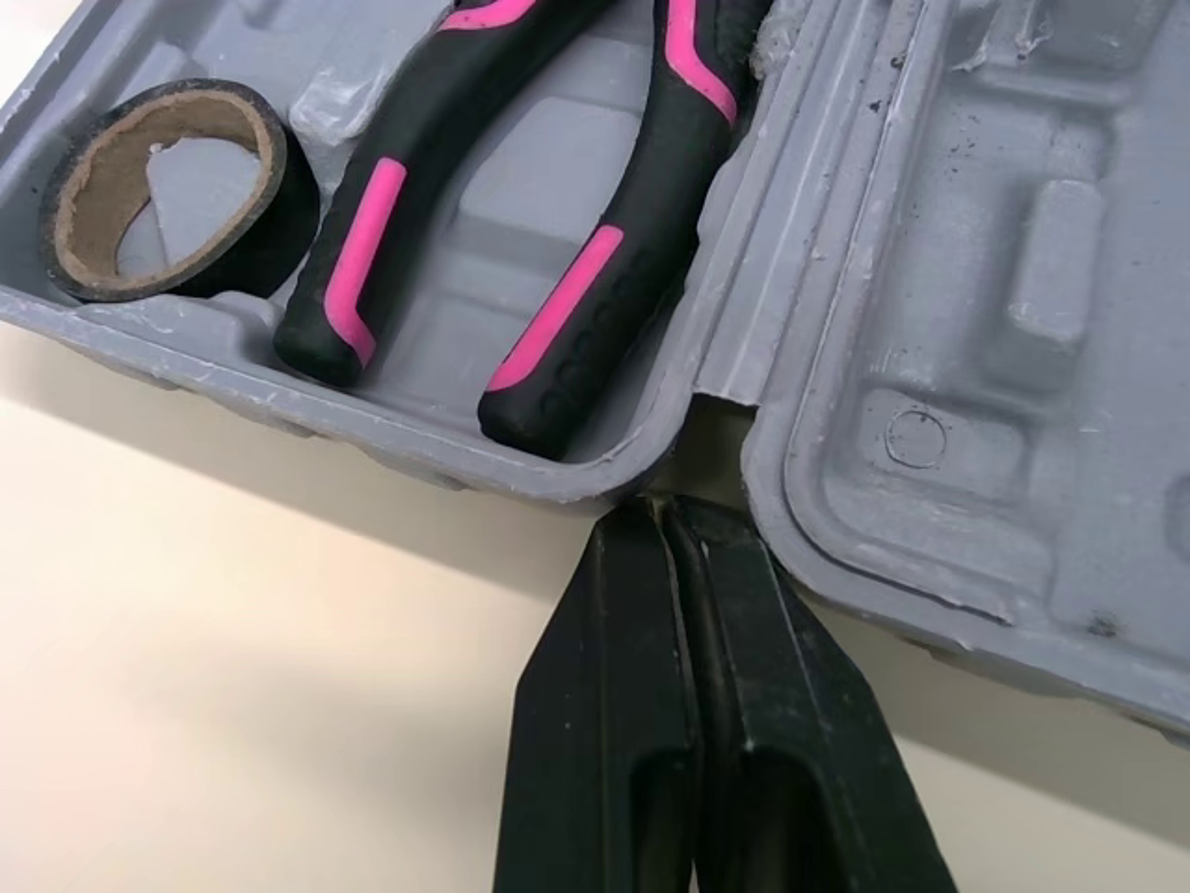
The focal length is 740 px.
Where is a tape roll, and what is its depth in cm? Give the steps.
Pixel: (97, 194)
Opposite edges: (47, 194), (316, 184)
Size in the image = sqrt((316 - 47)**2 + (194 - 184)**2) = 269 px
Actual size ~ 4.4 cm
Depth = focal length * actual size / size in the image = 740 * 4.4 / 269 = 12.1 cm
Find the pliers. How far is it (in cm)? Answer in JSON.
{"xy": [489, 47], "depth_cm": 11.4}
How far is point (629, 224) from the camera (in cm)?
9.8
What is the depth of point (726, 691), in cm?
6.0
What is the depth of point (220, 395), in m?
0.099
